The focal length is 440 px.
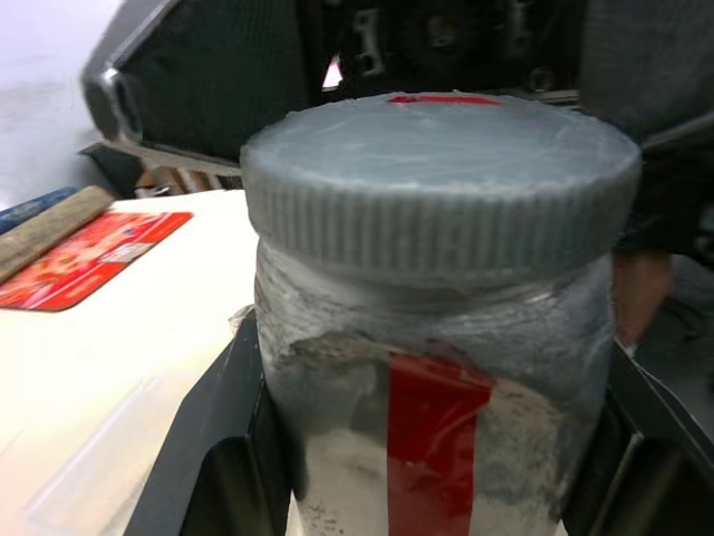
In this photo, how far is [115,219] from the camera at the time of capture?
74.8 cm

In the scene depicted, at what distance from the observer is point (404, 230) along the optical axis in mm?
50

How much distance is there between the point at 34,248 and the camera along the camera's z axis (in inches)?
24.38

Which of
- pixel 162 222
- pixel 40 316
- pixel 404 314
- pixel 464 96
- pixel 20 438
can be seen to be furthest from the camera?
pixel 162 222

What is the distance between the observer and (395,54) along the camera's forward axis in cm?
9.8

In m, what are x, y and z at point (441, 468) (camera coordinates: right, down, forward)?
(0.012, 0.027, 0.058)

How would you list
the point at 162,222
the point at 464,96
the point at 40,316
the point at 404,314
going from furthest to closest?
the point at 162,222, the point at 40,316, the point at 464,96, the point at 404,314

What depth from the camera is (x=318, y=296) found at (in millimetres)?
54

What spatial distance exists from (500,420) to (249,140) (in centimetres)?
5.1

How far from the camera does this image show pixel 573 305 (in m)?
0.054

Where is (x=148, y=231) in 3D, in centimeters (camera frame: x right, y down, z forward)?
(-31.5, -5.6, 67.8)

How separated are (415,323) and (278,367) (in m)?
0.021

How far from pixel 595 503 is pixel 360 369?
0.040 metres

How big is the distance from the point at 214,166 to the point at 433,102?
0.117 ft

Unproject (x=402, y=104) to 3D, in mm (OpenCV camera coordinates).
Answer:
(8, -26, 70)

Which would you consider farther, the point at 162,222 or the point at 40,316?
the point at 162,222

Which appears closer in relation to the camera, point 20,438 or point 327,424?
point 327,424

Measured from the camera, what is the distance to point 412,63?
3.88 inches

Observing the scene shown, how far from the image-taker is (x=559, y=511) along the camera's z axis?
0.066 meters

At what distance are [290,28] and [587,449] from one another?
0.261ft

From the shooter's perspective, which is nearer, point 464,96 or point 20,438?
point 464,96

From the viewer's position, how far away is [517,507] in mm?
62
